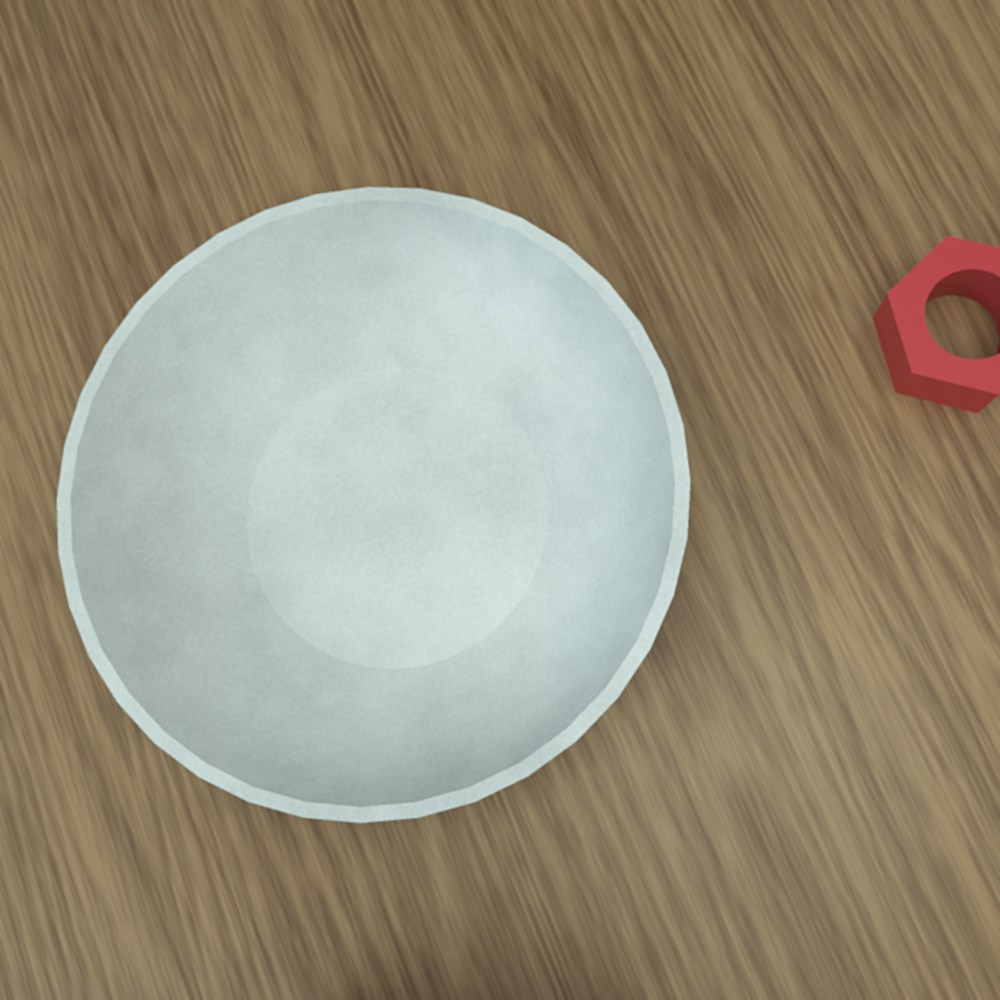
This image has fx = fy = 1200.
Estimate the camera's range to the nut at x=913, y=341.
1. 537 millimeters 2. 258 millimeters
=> 2
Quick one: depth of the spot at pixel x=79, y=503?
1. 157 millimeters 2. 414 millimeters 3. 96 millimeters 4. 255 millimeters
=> 4
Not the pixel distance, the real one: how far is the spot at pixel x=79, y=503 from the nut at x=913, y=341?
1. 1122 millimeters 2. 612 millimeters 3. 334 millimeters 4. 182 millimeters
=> 4
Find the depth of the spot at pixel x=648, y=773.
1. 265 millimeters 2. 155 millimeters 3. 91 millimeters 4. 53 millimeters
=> 1
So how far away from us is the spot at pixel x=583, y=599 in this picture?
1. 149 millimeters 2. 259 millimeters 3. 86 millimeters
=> 2
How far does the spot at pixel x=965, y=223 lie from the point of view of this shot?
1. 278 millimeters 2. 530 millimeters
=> 1
